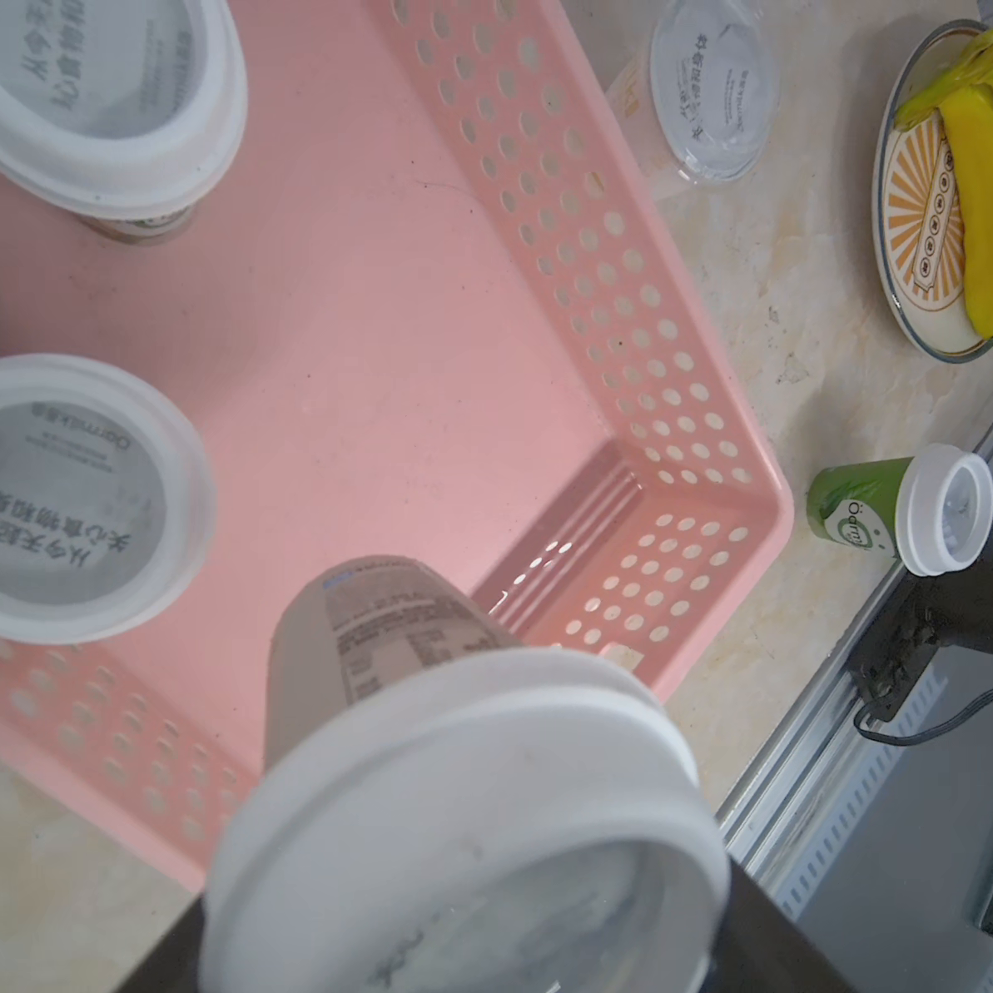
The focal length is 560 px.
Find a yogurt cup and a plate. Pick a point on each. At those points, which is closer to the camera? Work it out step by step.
Yogurt cup: pixel (47, 473), depth ≈ 14.2 cm
Plate: pixel (919, 226), depth ≈ 38.5 cm
Comparison: 14.2 < 38.5
Answer: yogurt cup
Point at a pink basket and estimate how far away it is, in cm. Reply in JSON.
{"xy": [419, 324], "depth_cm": 24.7}
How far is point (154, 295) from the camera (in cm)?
20.3
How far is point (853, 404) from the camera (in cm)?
38.5
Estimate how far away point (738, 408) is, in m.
0.23
